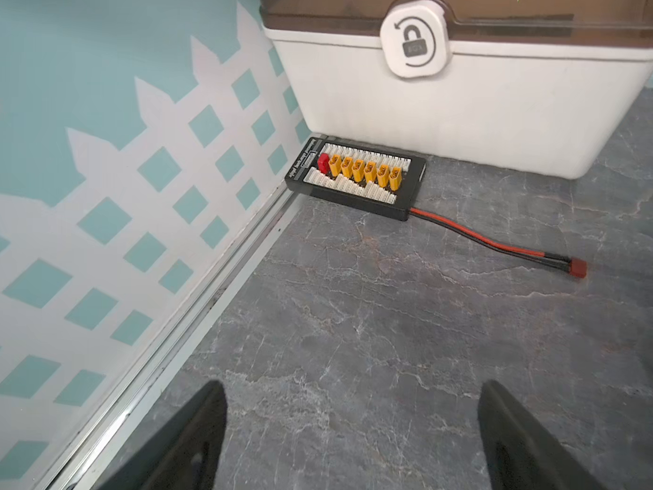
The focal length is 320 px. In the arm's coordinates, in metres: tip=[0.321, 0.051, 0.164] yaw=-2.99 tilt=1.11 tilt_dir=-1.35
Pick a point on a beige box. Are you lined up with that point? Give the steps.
Beige box: pixel (454, 108)
Spot straight below the gripper: (378, 442)
Error right in the image ≈ 0.087 m
Error up in the image ≈ 0.228 m
Image right, in the arm's axes = (cos(yaw), sin(yaw)) = (cos(-2.99), sin(-2.99)) = (-0.989, -0.151)
Image up, in the arm's axes = (-sin(yaw), cos(yaw)) = (0.151, -0.989)
Move = error right * image right + error up * image up = 0.087 * (-0.989, -0.151) + 0.228 * (0.151, -0.989) = (-0.052, -0.239) m
New position = tip + move = (0.321, 0.051) + (-0.052, -0.239) = (0.269, -0.188) m
Length of the move = sqrt((-0.052)^2 + (-0.239)^2) = 0.245 m
Lined up (within 0.02 m)? 0.245 >= 0.02, so no
